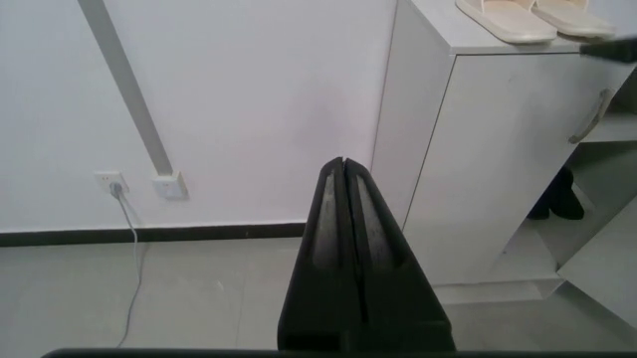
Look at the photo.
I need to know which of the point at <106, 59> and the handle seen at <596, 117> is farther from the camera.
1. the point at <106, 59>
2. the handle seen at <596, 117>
1
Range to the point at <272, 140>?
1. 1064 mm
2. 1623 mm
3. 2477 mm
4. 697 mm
4
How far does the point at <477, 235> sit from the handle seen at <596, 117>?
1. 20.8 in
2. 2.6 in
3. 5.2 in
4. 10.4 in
4
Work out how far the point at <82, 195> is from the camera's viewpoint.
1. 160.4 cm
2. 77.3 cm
2
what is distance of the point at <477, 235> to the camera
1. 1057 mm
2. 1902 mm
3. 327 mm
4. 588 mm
4
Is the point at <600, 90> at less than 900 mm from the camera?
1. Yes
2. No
1
